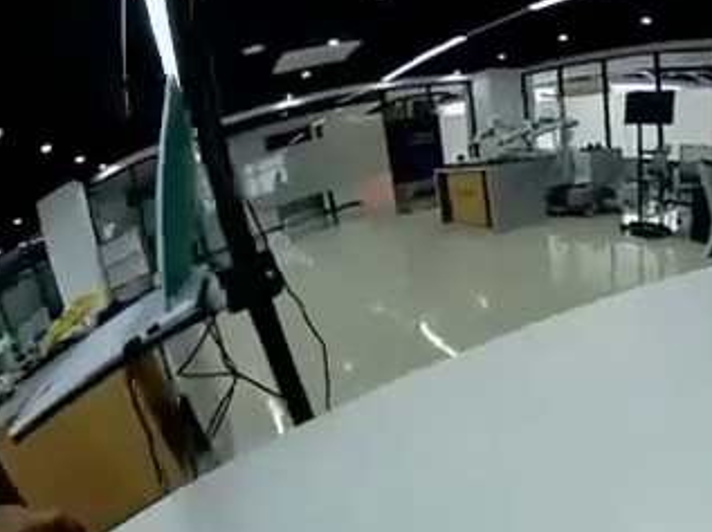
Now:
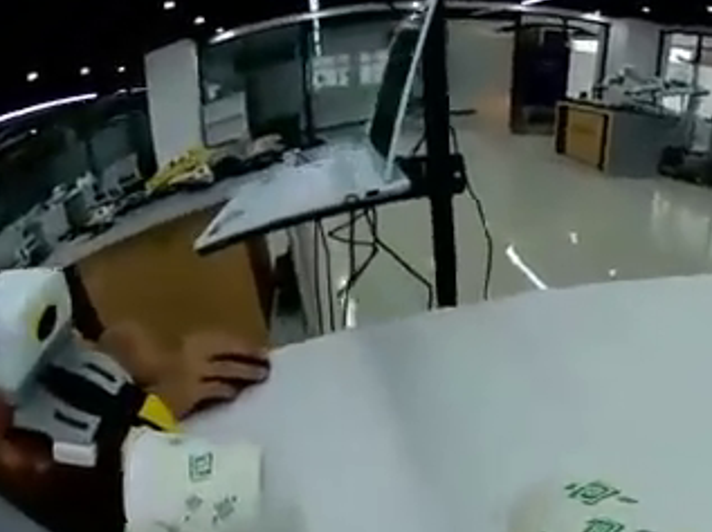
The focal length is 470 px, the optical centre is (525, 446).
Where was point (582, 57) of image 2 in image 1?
[452, 120]
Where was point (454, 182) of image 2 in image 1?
[270, 285]
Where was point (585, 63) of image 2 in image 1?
[455, 126]
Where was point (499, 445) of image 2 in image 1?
out of view
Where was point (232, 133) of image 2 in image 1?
[134, 271]
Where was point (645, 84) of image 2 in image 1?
[514, 129]
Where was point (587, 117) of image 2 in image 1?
[466, 179]
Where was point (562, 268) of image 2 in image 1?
[468, 339]
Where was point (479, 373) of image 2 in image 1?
[296, 525]
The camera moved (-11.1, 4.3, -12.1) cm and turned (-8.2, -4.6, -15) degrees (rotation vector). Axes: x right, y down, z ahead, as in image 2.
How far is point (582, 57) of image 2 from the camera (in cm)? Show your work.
Match in image 1: (452, 120)
Lens distortion: too large to triangulate
Depth by eye: about 413.5 cm
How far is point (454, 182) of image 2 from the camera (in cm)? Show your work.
Match in image 1: (270, 285)
Lens distortion: too large to triangulate
Depth by eye: about 61.6 cm
